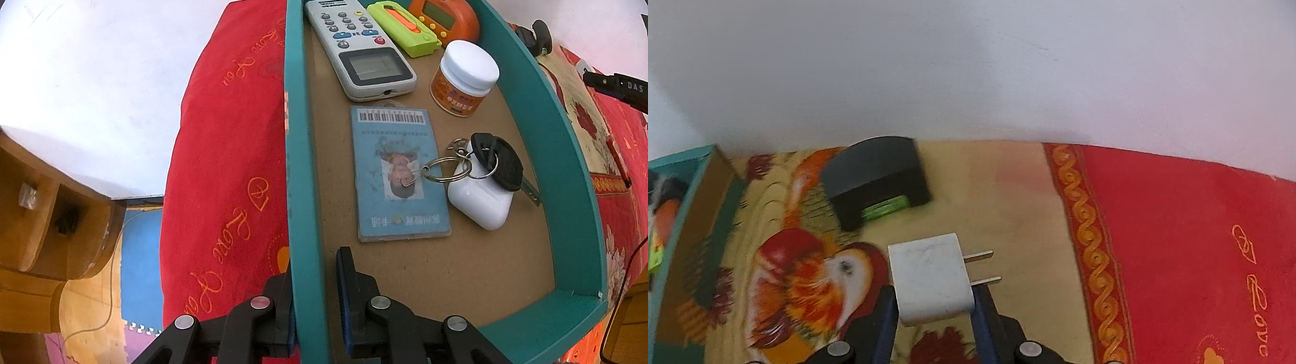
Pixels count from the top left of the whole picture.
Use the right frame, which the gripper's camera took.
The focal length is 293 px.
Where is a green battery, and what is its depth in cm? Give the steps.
Position in the image: (886, 208)
Endpoints: (863, 216), (908, 199)
Apparent span = sqrt((908 - 863)^2 + (216 - 199)^2) = 48 px
Real span: about 3.1 cm
Distance = focal length * real span / apparent span = 293 * 3.1 / 48 = 18.9 cm
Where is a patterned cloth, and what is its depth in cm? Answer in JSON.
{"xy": [1022, 202], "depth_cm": 19.0}
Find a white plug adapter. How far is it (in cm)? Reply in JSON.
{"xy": [928, 277], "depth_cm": 11.4}
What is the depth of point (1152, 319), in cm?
14.0
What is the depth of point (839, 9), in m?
0.129
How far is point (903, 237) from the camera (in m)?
0.186
